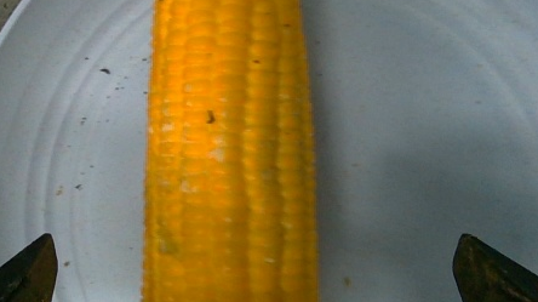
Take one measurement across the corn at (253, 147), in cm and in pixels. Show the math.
Actual span ≈ 4.4 cm
Endpoints: (148, 147), (313, 147)
Span in the image = 313 − 148 = 165 px
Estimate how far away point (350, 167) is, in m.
0.158
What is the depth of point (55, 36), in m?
0.165
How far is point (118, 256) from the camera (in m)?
0.173
